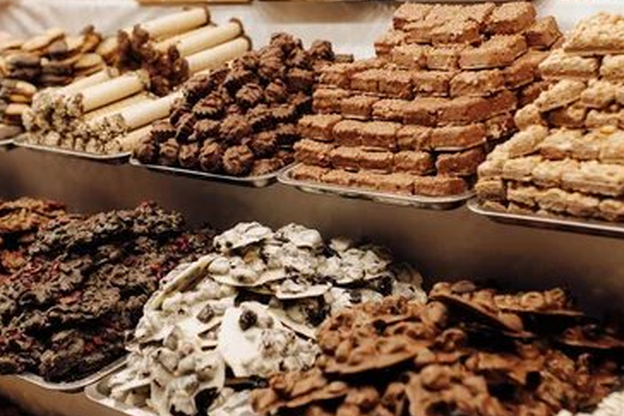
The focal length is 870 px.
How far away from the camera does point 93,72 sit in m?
3.77

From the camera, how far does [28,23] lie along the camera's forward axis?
4551 mm

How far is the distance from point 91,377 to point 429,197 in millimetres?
1080

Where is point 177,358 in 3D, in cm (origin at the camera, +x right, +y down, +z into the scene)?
(-35, 39, 227)

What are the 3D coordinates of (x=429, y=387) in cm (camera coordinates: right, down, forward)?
(25, 39, 189)

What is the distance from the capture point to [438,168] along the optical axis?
2410mm

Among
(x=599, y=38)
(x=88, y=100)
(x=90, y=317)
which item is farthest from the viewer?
(x=88, y=100)

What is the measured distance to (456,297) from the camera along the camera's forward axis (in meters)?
2.03

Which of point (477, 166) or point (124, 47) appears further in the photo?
point (124, 47)

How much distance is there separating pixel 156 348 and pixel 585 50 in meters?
1.37

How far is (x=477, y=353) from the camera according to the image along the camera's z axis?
6.56 ft

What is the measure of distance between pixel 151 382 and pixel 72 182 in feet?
5.15

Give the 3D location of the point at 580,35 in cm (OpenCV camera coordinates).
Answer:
(68, -44, 219)

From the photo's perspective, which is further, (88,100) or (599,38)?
(88,100)

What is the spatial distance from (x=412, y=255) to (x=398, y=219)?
0.13m

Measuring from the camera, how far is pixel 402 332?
6.70 ft

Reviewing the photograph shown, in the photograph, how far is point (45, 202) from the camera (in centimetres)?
340

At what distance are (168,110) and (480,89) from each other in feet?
4.54

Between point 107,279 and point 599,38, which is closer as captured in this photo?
point 599,38

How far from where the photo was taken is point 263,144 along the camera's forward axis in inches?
109

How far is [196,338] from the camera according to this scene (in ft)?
7.55

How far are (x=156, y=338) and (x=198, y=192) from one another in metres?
0.91

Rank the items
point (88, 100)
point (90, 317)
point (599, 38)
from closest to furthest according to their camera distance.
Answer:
point (599, 38) < point (90, 317) < point (88, 100)
